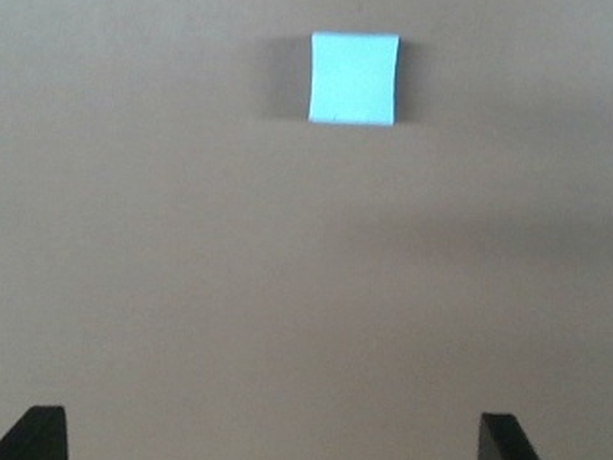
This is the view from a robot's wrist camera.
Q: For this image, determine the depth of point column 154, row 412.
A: ~0.611 metres
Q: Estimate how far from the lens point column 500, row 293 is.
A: ~0.571 metres
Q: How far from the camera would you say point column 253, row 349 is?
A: ~0.592 metres
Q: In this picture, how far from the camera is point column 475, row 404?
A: ~0.596 metres
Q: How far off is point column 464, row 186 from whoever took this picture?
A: ~0.551 metres
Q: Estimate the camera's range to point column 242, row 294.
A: ~0.581 metres
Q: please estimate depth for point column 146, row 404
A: ~0.609 metres
